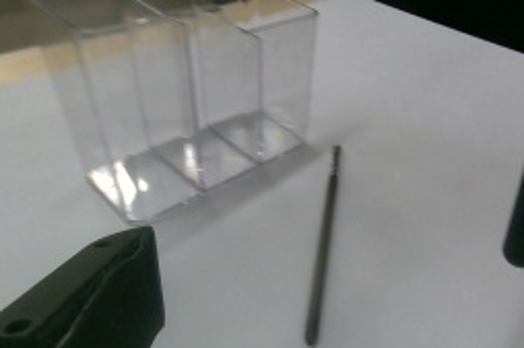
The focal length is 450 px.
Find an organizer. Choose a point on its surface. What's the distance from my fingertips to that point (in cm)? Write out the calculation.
Where the fingertips would meet: pixel (360, 244), depth: about 11.4 cm
Organizer: pixel (178, 44), depth: about 18.9 cm
Ahead = object depth - fingertip depth = 18.9 - 11.4 = 7.5 cm
Right of the fingertips: about -7.1 cm
Down from the fingertips: about -8.0 cm
Straight-line distance = sqrt(ahead^2 + right^2 + down^2) = sqrt(7.5^2 + (-7.1)^2 + (-8.0)^2) = 13.1 cm
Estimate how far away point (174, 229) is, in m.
0.230
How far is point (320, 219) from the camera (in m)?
0.247
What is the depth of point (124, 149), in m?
0.200
